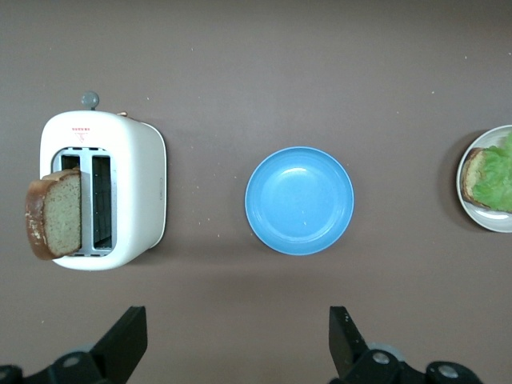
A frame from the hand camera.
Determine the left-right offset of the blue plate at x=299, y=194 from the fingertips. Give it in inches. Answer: 3.4 in to the right
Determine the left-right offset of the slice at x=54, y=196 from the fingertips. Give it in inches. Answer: 9.2 in to the left
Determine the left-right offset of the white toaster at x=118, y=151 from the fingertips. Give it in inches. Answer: 7.1 in to the left
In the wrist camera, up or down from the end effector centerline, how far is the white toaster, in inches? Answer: 3.9 in up
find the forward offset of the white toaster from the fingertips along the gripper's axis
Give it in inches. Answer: about 10.3 in
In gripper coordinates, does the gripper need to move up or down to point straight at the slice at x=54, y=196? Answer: up
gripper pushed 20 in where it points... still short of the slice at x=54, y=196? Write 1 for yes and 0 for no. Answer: 0
